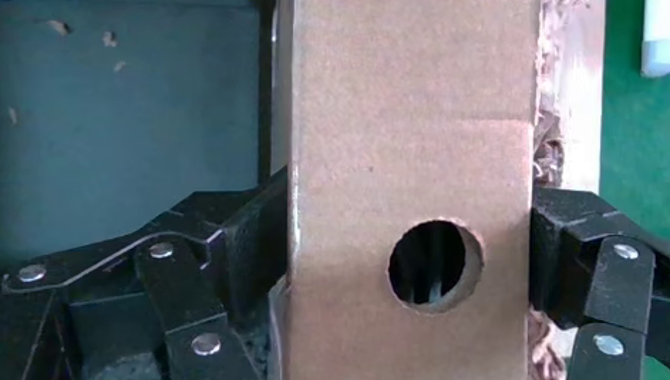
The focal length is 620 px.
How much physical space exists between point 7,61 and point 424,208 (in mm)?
324

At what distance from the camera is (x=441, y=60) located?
124mm

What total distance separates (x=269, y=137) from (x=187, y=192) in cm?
6.2

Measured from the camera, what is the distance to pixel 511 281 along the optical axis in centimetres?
13.2

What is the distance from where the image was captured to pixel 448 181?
128mm

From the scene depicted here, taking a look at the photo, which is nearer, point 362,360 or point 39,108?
point 362,360

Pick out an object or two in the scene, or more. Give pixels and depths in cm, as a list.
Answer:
- box (416, 81): 12.5 cm

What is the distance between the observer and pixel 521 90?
127 millimetres

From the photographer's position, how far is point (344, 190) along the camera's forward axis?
12.7cm

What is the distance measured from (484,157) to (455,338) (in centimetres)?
3.9

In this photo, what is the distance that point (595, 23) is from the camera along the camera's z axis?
3.191 feet

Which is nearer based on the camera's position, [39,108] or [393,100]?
[393,100]

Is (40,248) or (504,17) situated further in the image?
(40,248)

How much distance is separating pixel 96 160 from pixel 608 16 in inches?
38.91

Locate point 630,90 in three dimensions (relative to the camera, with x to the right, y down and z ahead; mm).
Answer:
(550, -184, 1117)

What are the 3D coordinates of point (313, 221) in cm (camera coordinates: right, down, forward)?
(-0.4, 0.6, 12.7)

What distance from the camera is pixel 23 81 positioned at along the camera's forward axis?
0.366 metres

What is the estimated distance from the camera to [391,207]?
0.128 m
